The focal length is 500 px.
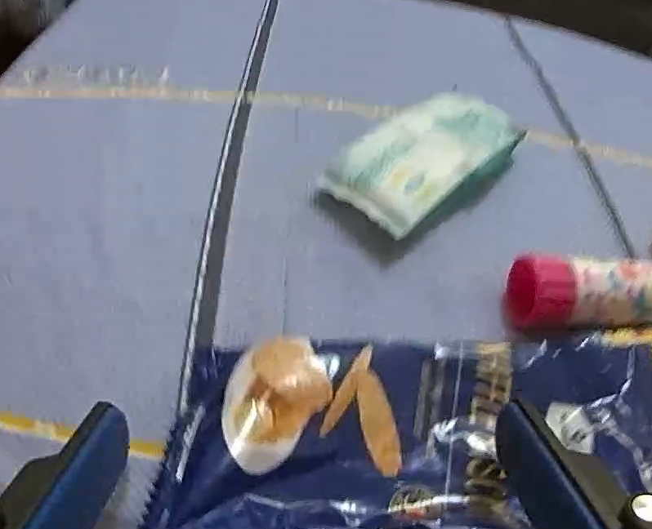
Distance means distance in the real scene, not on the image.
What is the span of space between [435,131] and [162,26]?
0.177 m

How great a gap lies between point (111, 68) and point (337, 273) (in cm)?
16.7

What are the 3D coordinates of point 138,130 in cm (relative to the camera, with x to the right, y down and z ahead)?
(-7.9, -5.7, 19.8)

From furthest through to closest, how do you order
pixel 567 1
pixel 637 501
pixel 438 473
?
pixel 567 1, pixel 438 473, pixel 637 501

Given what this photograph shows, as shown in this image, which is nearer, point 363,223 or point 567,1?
point 363,223

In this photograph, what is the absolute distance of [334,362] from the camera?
129 mm

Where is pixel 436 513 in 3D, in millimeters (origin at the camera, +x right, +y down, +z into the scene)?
(27, 60, 109)

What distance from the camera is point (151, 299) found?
5.84 inches

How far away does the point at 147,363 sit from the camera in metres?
0.135

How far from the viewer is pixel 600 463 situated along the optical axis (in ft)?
0.266

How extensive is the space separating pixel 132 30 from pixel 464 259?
8.89 inches

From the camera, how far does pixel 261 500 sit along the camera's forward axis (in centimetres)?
10.8

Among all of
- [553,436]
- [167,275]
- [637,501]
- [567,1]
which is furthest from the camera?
[567,1]

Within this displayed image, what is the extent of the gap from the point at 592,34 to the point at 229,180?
17.35 inches

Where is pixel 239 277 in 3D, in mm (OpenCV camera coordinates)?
(-27, 4, 157)

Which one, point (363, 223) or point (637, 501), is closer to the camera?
point (637, 501)

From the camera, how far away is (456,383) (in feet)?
0.428

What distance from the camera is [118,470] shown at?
0.103 m

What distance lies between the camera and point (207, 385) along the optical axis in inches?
5.14

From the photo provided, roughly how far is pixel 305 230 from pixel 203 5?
201 millimetres

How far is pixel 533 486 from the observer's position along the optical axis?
9.0cm

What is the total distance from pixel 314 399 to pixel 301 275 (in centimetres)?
4.9

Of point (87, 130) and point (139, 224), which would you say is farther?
point (87, 130)
